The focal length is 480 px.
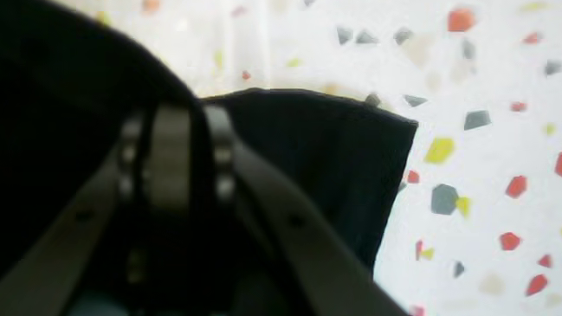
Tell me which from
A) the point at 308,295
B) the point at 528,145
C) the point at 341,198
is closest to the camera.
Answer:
the point at 308,295

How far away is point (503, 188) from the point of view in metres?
0.241

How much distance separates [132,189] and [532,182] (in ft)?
0.685

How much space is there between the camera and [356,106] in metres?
0.203

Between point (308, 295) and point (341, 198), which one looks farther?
point (341, 198)

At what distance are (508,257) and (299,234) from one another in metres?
0.191

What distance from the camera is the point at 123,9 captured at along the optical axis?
209mm

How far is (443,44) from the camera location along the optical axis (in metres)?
0.237

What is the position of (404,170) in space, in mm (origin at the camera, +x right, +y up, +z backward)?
(55, -6, -233)

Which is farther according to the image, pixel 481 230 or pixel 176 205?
pixel 481 230

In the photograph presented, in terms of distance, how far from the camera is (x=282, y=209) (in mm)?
89

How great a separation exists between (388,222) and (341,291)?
0.544 feet

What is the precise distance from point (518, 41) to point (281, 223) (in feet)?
0.657

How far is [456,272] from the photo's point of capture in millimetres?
237

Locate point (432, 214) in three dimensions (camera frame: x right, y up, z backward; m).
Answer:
(0.068, -0.026, -0.235)

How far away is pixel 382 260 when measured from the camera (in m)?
0.231

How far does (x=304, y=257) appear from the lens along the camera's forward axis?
0.077 m

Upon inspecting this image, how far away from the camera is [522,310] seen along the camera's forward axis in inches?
9.54

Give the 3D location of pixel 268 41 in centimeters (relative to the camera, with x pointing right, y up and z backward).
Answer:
(-0.7, 5.3, -22.2)

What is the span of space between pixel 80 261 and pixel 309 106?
0.134 m

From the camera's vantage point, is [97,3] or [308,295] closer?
[308,295]

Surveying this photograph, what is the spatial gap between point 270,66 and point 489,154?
4.26 inches

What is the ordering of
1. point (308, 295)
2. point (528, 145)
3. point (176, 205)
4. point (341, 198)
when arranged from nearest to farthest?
1. point (308, 295)
2. point (176, 205)
3. point (341, 198)
4. point (528, 145)
